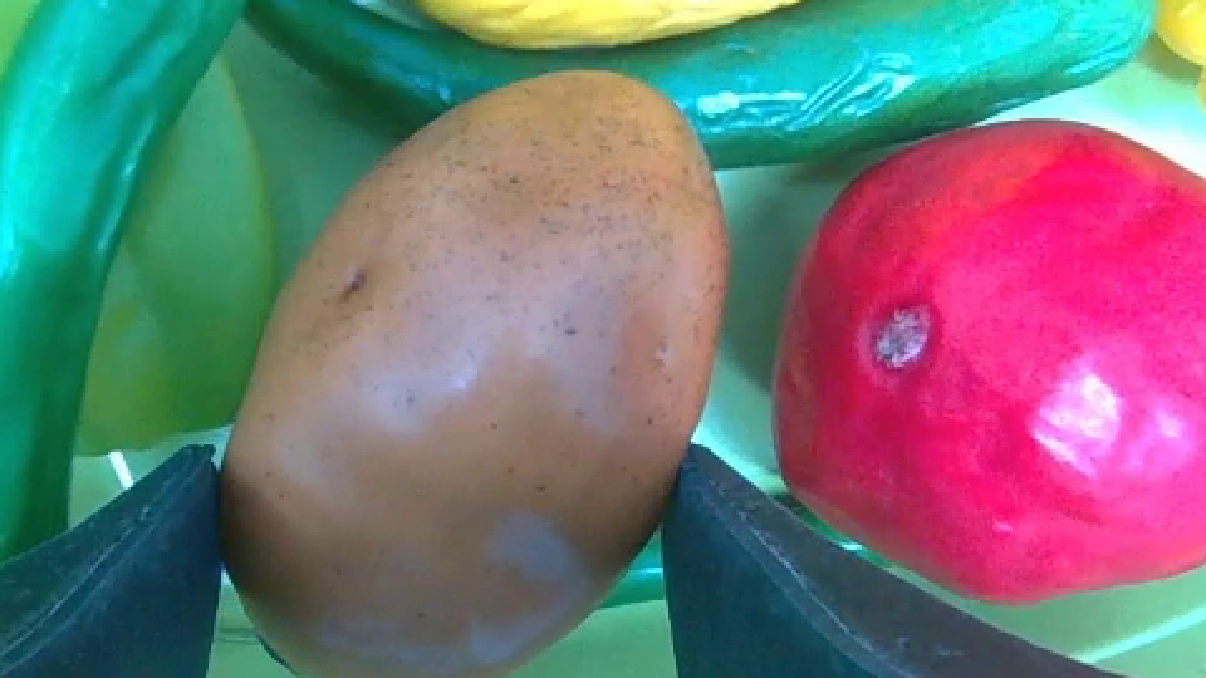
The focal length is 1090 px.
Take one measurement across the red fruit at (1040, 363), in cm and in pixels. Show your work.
Physical size ≈ 6.9 cm
Opposite edges: (1001, 601), (1081, 125)
Size in pixels = √((1081 − 1001)² + (601 − 125)²) = 483 px
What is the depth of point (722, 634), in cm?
10.2
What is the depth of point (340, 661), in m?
0.09
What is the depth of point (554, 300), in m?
0.12
